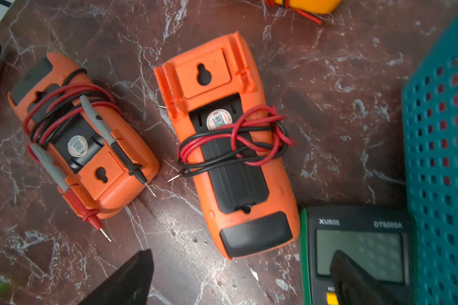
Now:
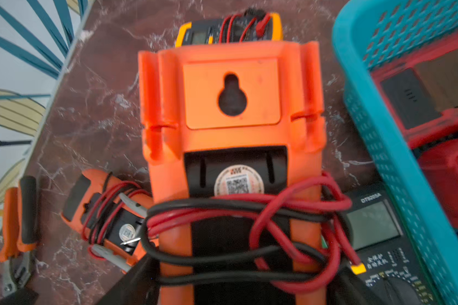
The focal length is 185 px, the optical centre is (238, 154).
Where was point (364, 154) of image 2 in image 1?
[397, 169]
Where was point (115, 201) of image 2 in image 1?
[74, 103]
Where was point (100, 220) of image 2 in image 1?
[50, 117]
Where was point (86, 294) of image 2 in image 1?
[24, 197]
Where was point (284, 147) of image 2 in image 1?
moved
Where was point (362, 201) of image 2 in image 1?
[375, 224]
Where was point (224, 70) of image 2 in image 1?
moved
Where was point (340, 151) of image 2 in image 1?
[369, 154]
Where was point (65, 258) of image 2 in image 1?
[12, 150]
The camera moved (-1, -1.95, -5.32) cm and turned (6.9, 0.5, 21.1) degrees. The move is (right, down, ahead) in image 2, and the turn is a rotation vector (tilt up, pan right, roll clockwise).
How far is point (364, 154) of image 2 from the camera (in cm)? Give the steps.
Same point in image 1: (397, 169)
Lens distortion: small
Without the rotation = (397, 169) rotated by (-6.9, -0.5, -21.1) degrees = (393, 133)
Parallax in x = 393 - 364 = 29 px
Pixels from centre = 393 - 238 = 155 px
Depth = (focal length * move right - pixels from centre * move ahead) / parallax = (185 * (-1) - 155 * (-5.32)) / 29 = (-185 - (-824.6)) / 29 = 639.6 / 29 = 22.1 cm
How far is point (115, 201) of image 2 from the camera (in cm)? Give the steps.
Same point in image 1: (74, 103)
Lens distortion: small
Without the rotation = (74, 103) rotated by (-6.9, -0.5, -21.1) degrees = (69, 188)
Parallax in x = 69 - 115 = -46 px
Pixels from centre = 69 - 238 = -169 px
Depth = (focal length * move right - pixels from centre * move ahead) / parallax = (185 * (-1) - (-169) * (-5.32)) / (-46) = (-185 - 899.08) / (-46) = -1084.08 / (-46) = 23.6 cm
